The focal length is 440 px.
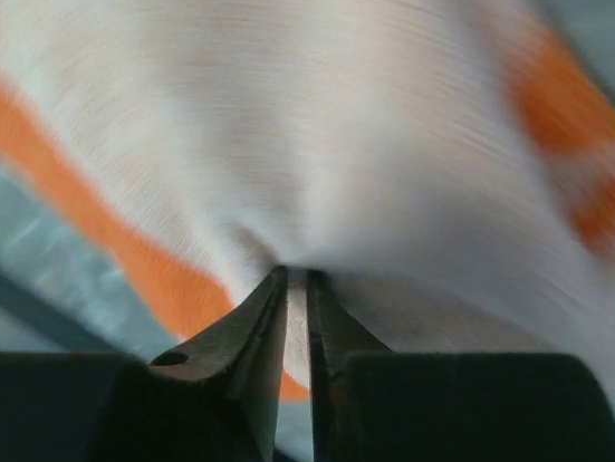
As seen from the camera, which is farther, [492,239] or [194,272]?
[194,272]

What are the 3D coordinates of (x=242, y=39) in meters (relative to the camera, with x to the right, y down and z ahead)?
(-0.017, -0.050, 0.114)

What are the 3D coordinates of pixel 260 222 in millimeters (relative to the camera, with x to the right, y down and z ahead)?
(-17, -3, 156)

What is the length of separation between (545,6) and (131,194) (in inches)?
6.22

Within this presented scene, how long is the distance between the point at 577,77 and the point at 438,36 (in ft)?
0.10

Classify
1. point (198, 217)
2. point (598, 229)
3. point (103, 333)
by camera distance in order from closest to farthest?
point (598, 229) → point (198, 217) → point (103, 333)

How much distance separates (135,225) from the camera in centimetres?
19.8

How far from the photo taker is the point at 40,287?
0.36 metres

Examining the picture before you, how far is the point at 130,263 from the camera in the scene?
22.8cm

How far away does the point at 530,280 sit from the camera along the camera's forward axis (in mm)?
122

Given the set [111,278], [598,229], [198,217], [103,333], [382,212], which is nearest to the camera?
[598,229]

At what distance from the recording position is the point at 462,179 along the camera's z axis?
0.11m

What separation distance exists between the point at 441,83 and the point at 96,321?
341mm

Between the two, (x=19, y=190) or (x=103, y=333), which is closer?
(x=19, y=190)

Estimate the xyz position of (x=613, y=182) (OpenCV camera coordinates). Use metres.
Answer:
(0.068, -0.011, 0.096)

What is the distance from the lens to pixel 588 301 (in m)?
0.12

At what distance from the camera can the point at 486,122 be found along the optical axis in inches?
3.92

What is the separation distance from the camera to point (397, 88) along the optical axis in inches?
4.09

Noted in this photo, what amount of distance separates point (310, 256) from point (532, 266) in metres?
0.07

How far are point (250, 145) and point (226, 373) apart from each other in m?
0.08

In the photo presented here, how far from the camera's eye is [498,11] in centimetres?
8.5

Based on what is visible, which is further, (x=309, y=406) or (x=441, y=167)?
(x=309, y=406)

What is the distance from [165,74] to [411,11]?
0.251ft
